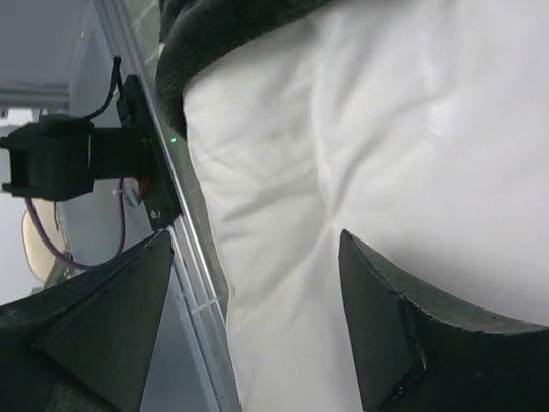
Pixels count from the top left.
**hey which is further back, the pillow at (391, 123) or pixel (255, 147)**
pixel (255, 147)

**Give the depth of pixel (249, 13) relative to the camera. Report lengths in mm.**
roughly 169 millimeters

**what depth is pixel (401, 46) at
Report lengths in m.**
roughly 0.144 meters

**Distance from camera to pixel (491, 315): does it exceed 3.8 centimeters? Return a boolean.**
true

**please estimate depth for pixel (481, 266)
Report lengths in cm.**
roughly 14.0 centimeters

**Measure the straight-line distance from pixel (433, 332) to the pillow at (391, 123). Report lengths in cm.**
roughly 10.6 centimeters

